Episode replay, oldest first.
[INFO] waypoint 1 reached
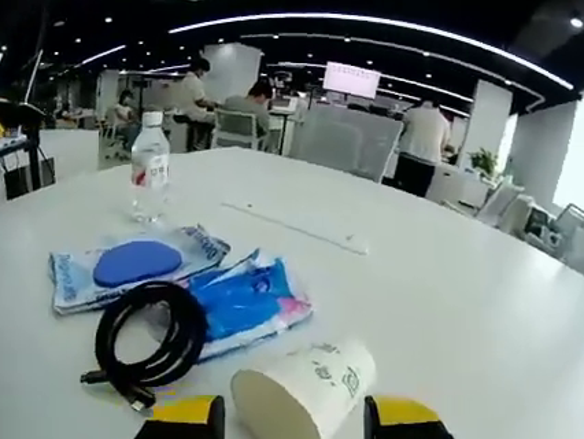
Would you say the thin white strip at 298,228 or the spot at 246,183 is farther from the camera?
Farther: the spot at 246,183
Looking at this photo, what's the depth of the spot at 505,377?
It's roughly 24.0 cm from the lens.
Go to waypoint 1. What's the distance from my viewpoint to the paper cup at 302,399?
The paper cup at 302,399 sits about 12.4 cm away.
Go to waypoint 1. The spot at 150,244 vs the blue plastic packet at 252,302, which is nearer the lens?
Closer: the blue plastic packet at 252,302
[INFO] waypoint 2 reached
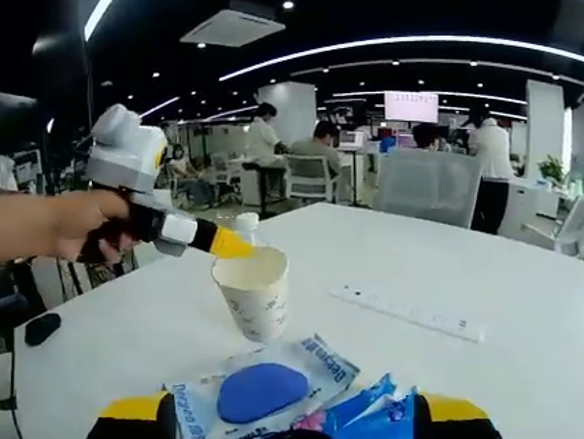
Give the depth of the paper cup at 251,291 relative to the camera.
24.2 cm or so.
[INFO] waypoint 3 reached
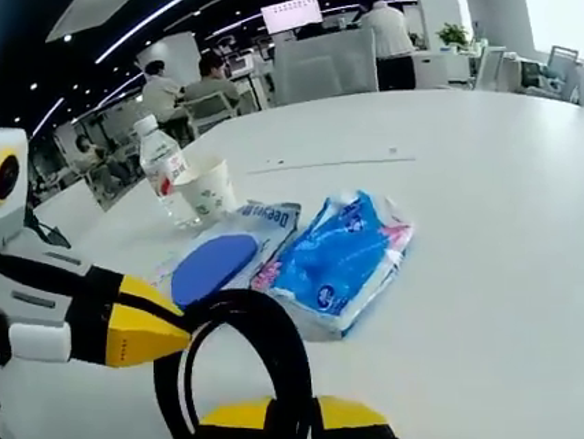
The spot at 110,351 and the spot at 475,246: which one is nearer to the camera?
The nearer one is the spot at 110,351.
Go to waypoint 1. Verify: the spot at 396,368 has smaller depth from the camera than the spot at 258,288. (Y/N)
Y
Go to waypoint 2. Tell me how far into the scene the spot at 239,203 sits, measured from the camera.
About 466.9 cm.
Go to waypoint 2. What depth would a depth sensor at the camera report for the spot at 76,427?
It's 22.0 cm away.
